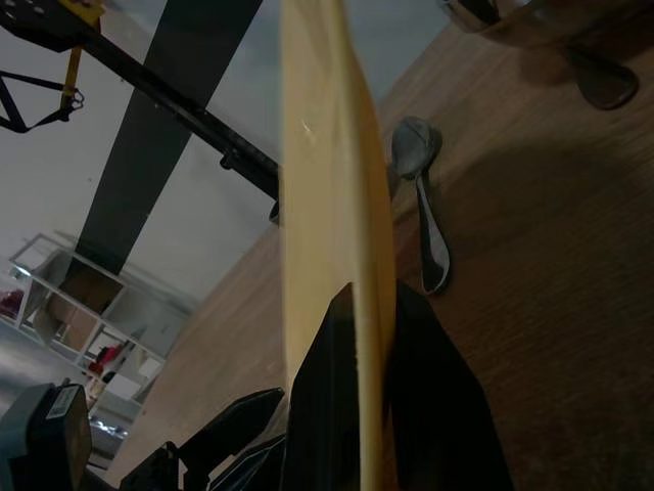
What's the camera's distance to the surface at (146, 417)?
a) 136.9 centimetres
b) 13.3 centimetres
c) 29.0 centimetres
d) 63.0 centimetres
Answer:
d
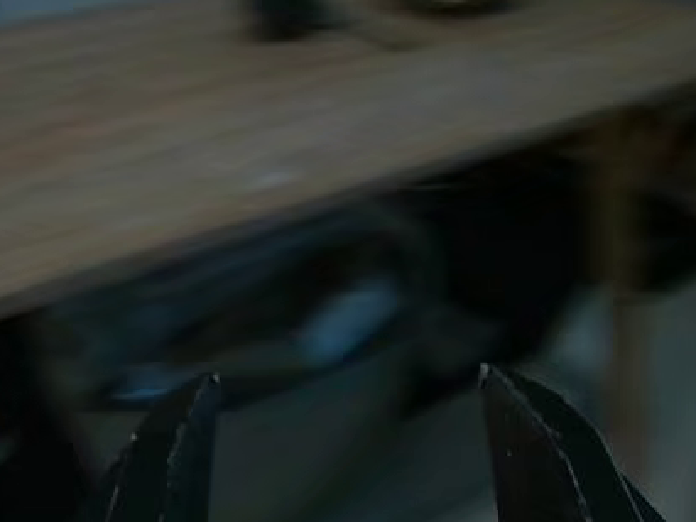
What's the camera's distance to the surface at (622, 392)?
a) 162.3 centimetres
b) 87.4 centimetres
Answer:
b
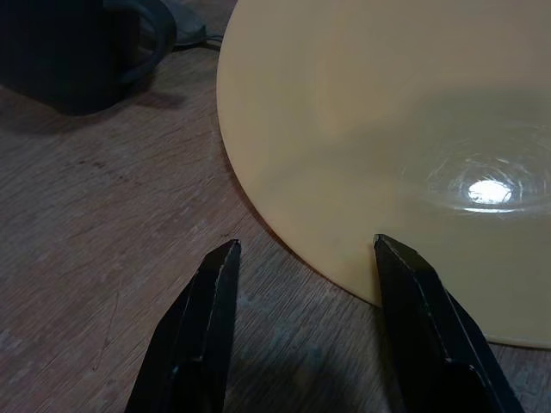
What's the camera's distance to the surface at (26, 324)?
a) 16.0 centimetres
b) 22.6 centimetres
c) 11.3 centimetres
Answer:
c
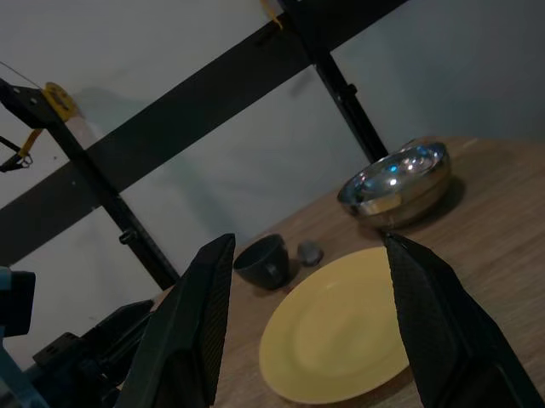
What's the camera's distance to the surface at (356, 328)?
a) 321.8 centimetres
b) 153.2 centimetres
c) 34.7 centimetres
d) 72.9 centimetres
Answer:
c
